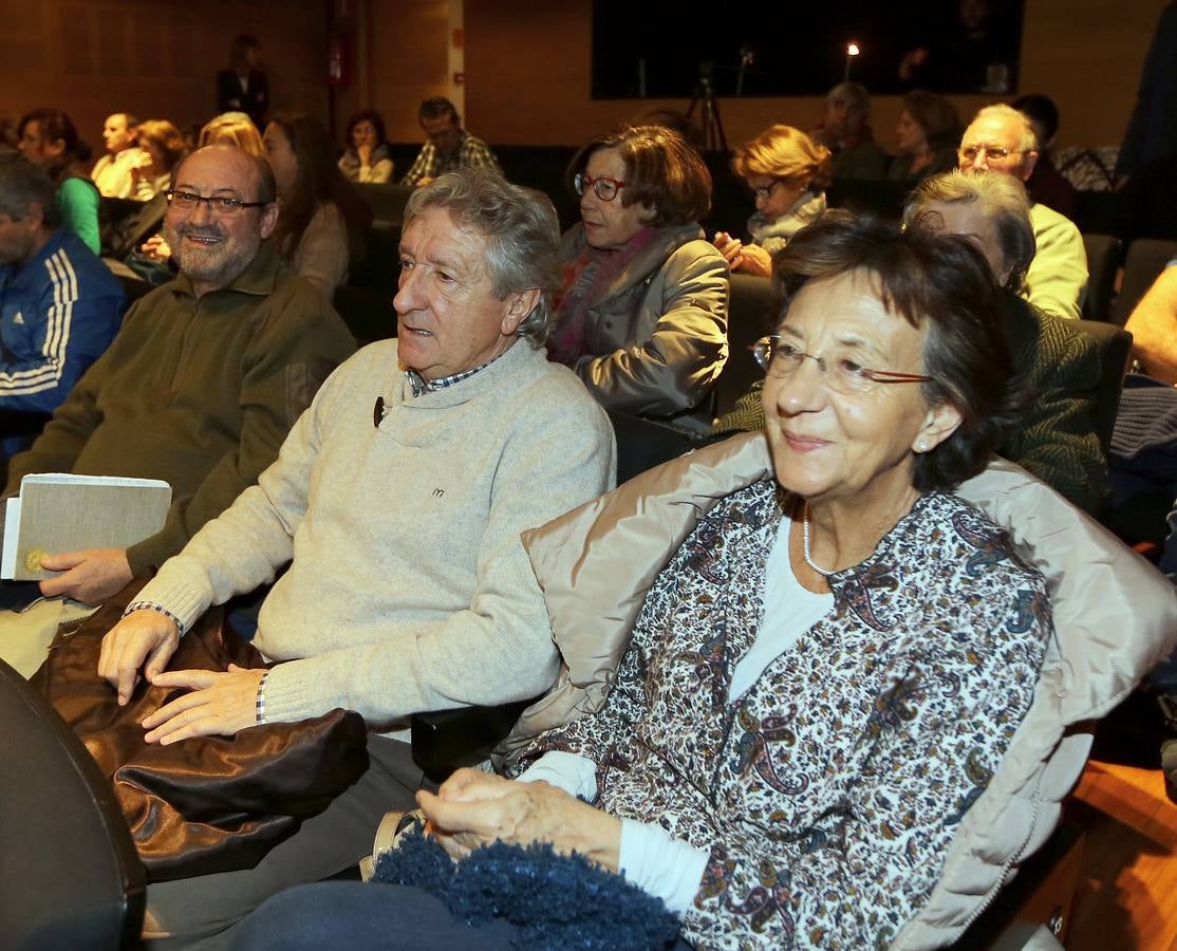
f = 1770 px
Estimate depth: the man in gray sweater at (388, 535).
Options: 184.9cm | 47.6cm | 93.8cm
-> 184.9cm
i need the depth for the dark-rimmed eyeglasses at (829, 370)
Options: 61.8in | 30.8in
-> 61.8in
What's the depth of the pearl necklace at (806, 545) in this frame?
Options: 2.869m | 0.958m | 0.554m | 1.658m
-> 1.658m
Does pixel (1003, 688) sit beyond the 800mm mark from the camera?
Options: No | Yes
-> Yes
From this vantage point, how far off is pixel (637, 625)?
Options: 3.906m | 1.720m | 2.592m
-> 1.720m
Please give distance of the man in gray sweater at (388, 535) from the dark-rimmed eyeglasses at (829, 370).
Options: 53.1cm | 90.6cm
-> 53.1cm
